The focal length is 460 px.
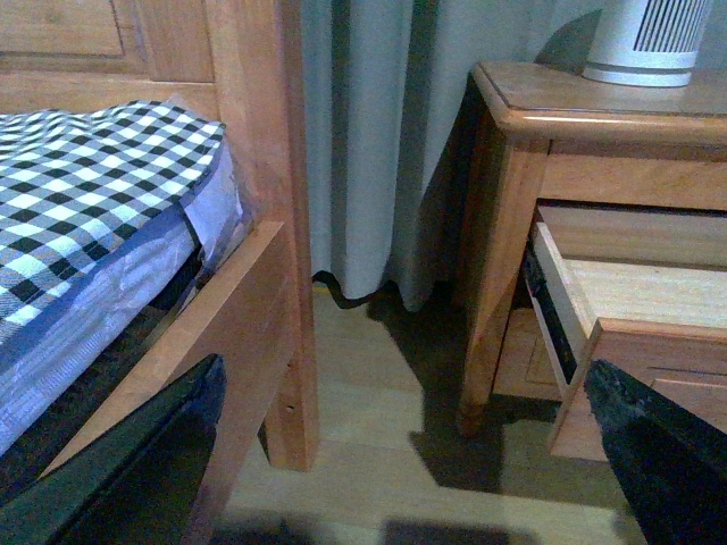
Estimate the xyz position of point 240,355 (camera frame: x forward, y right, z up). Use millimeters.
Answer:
(351, -95, -60)

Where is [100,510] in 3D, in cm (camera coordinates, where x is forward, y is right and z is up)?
(6.2, -3.6, -3.2)

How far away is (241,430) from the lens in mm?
364

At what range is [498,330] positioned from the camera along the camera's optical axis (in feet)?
1.875

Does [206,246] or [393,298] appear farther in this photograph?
[393,298]

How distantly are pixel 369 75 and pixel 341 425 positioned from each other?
1.856 feet

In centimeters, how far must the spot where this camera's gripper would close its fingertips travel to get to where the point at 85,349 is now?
20.3

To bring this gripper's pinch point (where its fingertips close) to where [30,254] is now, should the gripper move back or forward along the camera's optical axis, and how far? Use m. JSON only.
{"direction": "forward", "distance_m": 0.108}

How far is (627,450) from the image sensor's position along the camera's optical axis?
0.289 ft

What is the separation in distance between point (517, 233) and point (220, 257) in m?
0.314

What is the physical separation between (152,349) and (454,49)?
63.7 centimetres

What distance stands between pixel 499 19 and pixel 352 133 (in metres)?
0.291

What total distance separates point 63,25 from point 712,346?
543mm

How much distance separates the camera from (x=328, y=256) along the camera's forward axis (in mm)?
987

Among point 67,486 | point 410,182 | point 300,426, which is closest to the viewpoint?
point 67,486

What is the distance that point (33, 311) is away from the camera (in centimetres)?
20.4

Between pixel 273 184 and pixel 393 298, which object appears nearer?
pixel 273 184

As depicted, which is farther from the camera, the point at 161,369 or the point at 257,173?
the point at 257,173

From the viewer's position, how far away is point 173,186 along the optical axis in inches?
11.81

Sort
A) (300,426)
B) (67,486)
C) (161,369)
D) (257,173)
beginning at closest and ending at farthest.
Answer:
(67,486)
(161,369)
(257,173)
(300,426)

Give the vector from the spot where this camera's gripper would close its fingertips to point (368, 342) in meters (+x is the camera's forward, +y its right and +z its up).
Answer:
(0.783, 0.002, -0.102)

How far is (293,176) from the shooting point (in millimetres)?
421

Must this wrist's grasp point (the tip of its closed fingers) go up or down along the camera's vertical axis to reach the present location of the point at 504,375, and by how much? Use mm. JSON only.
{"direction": "down", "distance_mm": 113}

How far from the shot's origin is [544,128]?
0.430m

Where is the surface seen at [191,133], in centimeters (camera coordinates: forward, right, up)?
(35.9, -13.7, 11.6)

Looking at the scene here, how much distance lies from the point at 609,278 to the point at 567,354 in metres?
0.133

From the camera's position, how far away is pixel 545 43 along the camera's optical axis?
0.728 m
